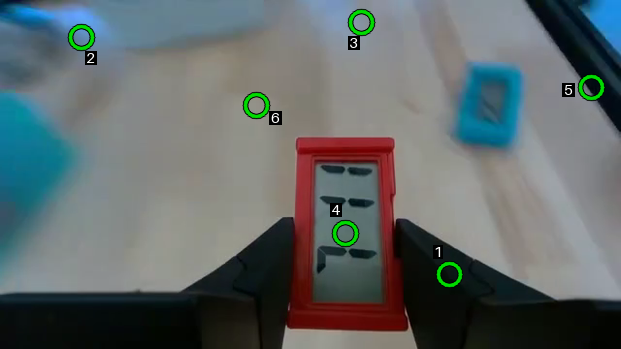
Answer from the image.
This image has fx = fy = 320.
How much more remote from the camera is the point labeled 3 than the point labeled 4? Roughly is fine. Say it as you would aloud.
two hundred twenty-nine millimetres
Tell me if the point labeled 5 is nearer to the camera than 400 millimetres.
yep
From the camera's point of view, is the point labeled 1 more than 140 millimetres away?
nope
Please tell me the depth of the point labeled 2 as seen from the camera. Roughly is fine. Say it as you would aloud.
four hundred thirty-six millimetres
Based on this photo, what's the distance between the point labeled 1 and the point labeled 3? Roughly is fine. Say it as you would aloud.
three hundred seventeen millimetres
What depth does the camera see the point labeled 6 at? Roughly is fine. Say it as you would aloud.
two hundred eighty-seven millimetres
